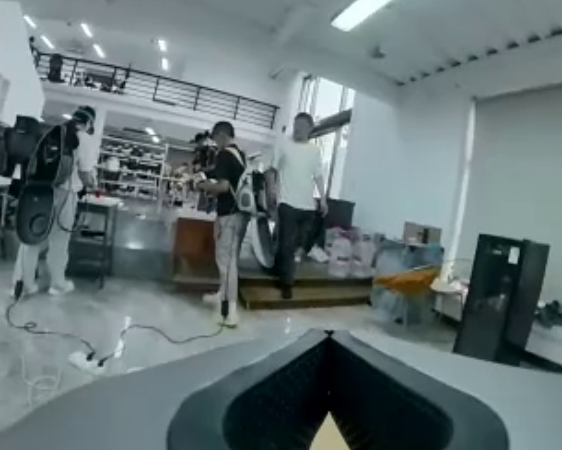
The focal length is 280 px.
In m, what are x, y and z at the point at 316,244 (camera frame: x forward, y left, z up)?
(3.820, -0.476, -0.273)

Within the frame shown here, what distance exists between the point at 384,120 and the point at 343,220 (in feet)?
5.35

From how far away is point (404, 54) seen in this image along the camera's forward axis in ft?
8.41

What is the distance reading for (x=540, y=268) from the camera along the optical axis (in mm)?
1422

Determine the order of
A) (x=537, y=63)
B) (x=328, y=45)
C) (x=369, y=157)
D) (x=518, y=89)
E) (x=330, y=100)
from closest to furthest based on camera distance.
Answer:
(x=537, y=63), (x=518, y=89), (x=328, y=45), (x=369, y=157), (x=330, y=100)

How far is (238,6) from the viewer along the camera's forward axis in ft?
7.56

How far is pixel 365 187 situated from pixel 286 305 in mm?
2309

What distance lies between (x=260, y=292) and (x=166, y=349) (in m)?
1.19

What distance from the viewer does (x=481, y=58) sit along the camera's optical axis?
2117 millimetres

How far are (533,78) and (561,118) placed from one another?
0.48 m

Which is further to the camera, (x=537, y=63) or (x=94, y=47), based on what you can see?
(x=94, y=47)

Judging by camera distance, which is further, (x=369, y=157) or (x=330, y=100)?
(x=330, y=100)

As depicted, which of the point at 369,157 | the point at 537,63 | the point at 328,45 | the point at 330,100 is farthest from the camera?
the point at 330,100

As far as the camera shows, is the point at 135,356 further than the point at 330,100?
No

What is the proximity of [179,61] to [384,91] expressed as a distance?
3.95 m

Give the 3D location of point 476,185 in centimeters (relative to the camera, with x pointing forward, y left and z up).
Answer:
(254.1, -211.8, 39.0)

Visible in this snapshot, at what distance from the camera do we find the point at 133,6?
2.19 meters

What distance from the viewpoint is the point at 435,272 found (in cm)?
220.2

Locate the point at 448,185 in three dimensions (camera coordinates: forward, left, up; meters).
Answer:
(2.742, -1.881, 0.415)

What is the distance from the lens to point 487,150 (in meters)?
2.41

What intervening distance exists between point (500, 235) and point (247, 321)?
2.55 metres

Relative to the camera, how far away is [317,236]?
12.547 feet

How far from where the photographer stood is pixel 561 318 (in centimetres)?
154.7
